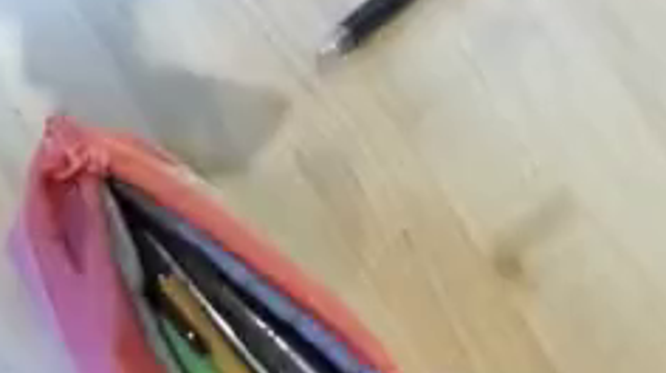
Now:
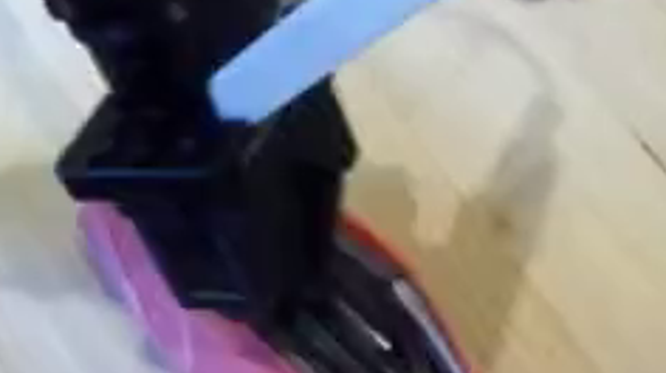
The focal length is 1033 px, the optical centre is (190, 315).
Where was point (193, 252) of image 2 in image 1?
moved
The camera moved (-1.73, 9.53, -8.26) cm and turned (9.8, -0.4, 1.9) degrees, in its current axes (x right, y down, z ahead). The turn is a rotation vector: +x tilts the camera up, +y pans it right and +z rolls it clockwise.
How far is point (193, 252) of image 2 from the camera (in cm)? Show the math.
Same point in image 1: it moved, so can't triangulate
Depth by eye ≈ 33.9 cm
